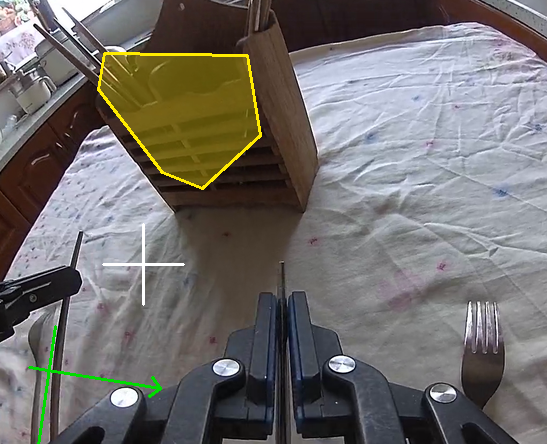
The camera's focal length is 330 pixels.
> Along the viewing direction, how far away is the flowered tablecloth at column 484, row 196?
Approximately 205 millimeters
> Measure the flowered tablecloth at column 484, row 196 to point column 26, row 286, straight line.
Approximately 310 millimeters
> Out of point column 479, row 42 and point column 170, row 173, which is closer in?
Point column 170, row 173
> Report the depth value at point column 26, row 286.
Approximately 154 millimeters
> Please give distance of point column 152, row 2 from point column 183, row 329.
Approximately 1903 millimeters
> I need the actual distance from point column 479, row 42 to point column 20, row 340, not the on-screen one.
Approximately 689 millimeters
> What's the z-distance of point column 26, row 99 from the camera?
Approximately 1142 millimeters
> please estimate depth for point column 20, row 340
Approximately 269 millimeters
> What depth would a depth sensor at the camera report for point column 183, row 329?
Approximately 221 millimeters
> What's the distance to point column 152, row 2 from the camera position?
Approximately 1462 millimeters
